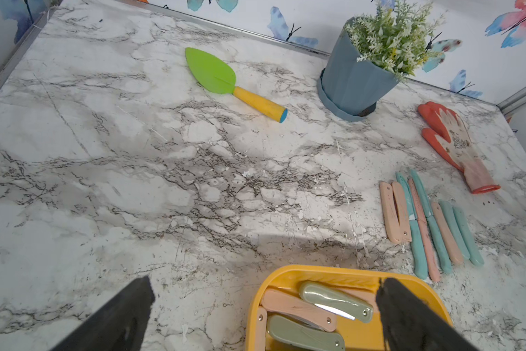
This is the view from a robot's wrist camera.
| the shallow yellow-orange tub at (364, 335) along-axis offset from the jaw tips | 0.105 metres |
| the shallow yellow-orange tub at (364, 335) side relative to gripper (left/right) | Right |
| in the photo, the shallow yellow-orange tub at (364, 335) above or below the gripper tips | Below |
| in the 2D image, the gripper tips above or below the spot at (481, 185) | Below |
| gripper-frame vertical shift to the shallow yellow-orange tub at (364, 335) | Down: 0.237 metres |
